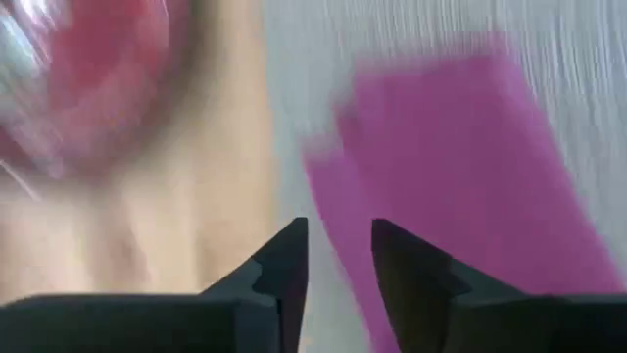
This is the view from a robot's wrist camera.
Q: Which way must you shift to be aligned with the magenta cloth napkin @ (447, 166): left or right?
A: right
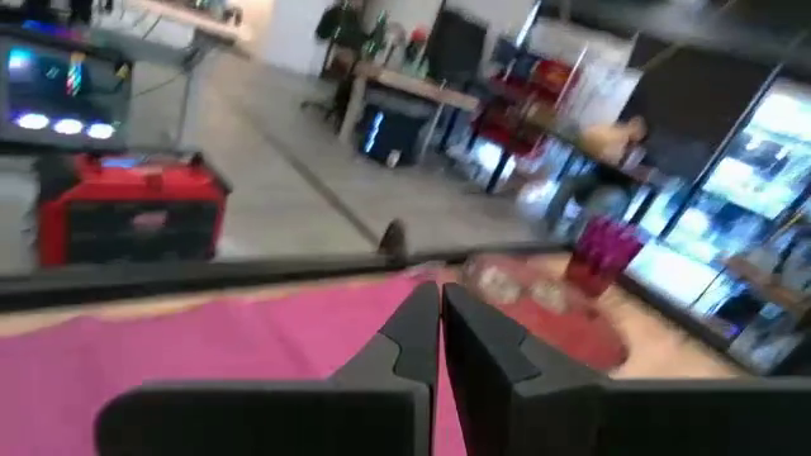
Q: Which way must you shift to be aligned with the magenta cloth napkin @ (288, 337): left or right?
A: left
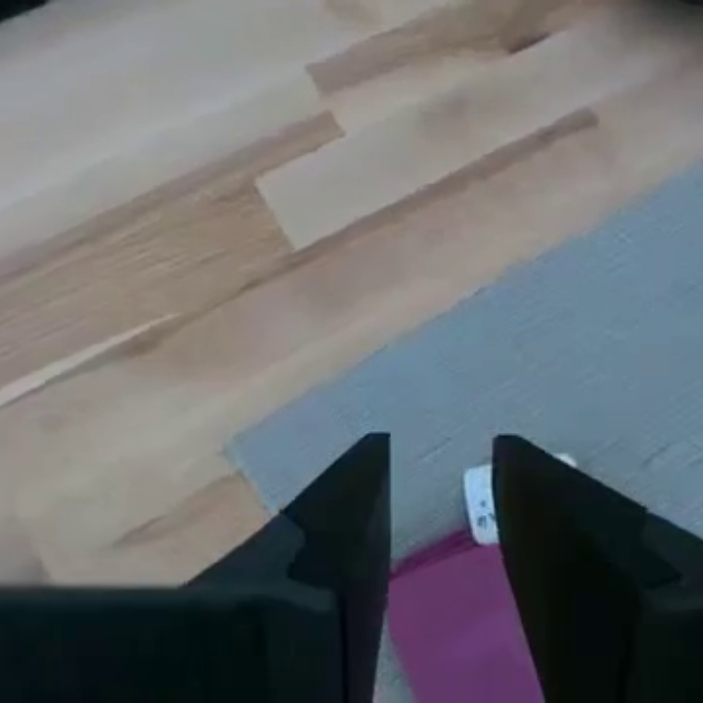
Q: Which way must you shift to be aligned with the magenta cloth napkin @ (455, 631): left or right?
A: right
